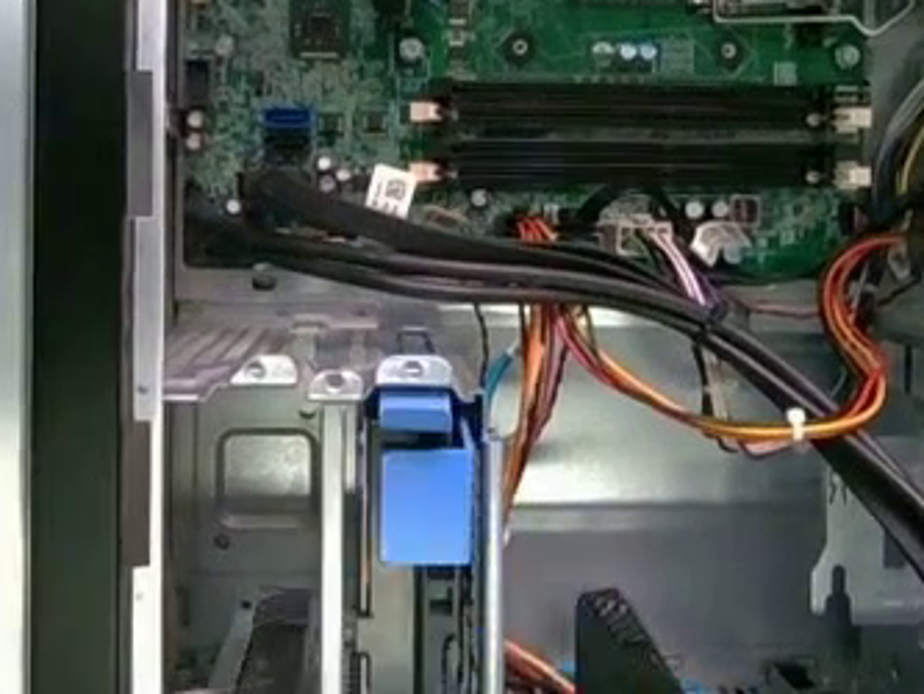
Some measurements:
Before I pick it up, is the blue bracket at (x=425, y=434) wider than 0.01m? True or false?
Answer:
true
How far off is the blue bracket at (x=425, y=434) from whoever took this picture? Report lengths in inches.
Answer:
around 10in
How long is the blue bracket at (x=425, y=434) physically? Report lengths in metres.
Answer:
around 0.04m
